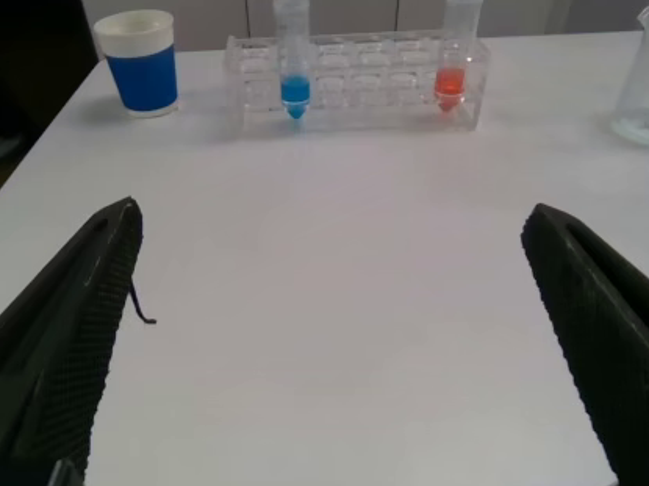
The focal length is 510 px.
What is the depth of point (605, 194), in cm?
39.9
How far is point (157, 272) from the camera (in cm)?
35.8
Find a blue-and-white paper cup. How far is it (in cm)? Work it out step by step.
Pixel: (135, 32)
Opposite edges: (132, 12), (139, 116)
Size in pixels = sqrt((139 - 132)^2 + (116 - 12)^2) = 104 px
Real size ≈ 10.6 cm
Distance from the camera = focal length * real size / size in pixels = 510 * 10.6 / 104 = 52.0 cm
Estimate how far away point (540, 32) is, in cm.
109.1
